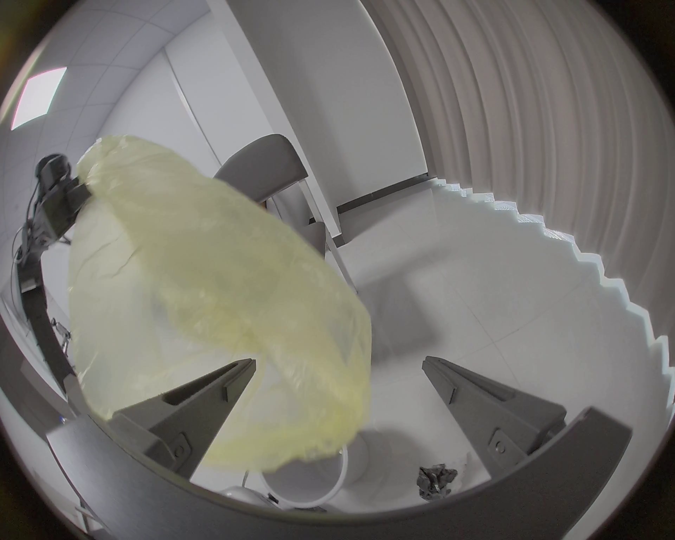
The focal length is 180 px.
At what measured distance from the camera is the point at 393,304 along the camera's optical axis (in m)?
0.78

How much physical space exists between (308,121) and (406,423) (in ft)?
7.07

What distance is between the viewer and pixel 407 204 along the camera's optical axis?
59.39 inches

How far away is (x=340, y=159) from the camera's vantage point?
1.65 m

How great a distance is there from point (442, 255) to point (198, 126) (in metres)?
2.51

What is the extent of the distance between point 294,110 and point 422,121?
1.22 metres

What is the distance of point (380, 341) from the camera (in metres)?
0.67

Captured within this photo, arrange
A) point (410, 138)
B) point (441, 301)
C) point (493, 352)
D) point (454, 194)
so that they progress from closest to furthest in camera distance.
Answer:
point (493, 352), point (441, 301), point (454, 194), point (410, 138)

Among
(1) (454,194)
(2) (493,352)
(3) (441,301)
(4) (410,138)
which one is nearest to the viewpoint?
(2) (493,352)

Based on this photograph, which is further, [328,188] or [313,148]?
[328,188]

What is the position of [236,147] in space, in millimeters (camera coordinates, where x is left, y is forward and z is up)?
(1033, 1498, 1256)

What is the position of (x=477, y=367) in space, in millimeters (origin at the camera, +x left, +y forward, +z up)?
(-436, 437, -299)

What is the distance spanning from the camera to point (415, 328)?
647mm

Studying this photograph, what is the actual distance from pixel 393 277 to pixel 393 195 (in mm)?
1265

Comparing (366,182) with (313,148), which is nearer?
(313,148)

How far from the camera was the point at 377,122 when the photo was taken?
1446mm

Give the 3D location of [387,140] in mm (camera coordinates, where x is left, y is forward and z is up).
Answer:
(-499, 1549, 1292)

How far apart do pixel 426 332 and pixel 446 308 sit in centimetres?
13.3

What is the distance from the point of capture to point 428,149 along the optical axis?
1525mm

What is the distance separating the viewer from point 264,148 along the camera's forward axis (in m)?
0.53

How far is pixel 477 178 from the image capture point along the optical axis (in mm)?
1045

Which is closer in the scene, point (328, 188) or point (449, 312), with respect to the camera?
point (449, 312)

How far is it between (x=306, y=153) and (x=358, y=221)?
757mm
